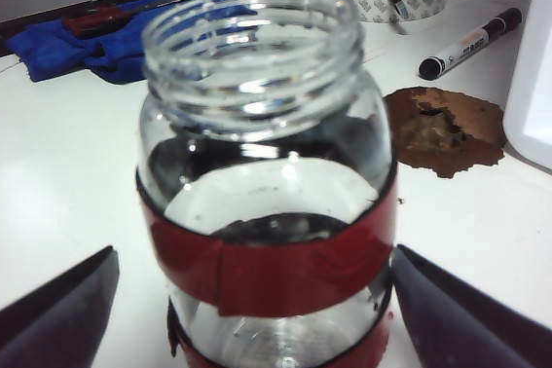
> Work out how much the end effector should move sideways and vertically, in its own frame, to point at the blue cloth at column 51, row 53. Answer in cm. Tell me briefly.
Shift 18.5 centimetres left and 7.0 centimetres down.
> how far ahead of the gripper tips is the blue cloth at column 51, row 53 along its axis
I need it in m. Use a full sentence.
The approach depth from the fingertips to the blue cloth at column 51, row 53 is about 0.341 metres.
